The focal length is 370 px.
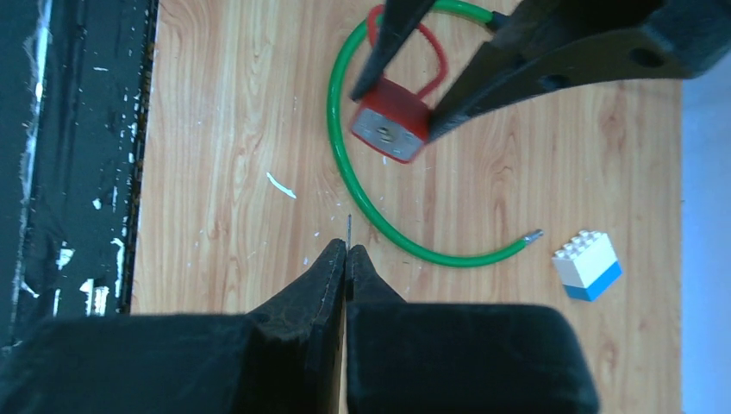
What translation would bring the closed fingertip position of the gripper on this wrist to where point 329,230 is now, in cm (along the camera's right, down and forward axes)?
(-2.4, 0.6, 20.0)

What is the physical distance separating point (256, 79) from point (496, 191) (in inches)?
11.09

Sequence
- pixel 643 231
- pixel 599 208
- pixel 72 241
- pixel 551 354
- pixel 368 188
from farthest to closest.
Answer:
pixel 643 231
pixel 599 208
pixel 368 188
pixel 72 241
pixel 551 354

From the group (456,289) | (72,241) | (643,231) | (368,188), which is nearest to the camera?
(72,241)

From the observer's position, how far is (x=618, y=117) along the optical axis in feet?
1.662

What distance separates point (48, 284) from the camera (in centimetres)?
26.9

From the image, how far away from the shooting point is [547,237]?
44.9 centimetres

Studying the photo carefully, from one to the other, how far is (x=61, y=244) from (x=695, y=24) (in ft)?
1.178

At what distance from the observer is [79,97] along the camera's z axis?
0.919 ft

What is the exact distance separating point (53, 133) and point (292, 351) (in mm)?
325

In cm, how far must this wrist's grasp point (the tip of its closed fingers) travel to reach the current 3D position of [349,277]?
4.3

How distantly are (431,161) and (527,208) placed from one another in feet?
0.460

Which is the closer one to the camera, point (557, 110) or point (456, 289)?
point (456, 289)

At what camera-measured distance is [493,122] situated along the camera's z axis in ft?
1.396

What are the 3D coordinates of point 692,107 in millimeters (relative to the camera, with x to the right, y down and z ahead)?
(508, -150, 563)

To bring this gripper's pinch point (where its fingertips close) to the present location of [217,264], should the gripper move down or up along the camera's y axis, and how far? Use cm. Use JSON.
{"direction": "down", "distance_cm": 3.2}

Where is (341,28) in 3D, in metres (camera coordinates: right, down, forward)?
(-0.019, -0.172, 0.361)

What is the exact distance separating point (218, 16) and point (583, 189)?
1.516 feet

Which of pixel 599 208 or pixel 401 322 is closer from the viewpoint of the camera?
pixel 401 322

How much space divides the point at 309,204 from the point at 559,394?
1.051 ft

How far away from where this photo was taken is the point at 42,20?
0.271m

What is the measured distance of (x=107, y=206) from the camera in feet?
0.932

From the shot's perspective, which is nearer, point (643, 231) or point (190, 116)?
point (190, 116)

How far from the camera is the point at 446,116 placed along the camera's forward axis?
15.8 centimetres

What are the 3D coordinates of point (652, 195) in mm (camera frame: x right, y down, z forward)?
(419, -14, 527)

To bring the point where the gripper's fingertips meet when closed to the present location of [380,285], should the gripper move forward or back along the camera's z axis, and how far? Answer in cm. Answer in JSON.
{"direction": "back", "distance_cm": 5.1}

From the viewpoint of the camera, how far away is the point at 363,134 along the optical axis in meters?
0.167
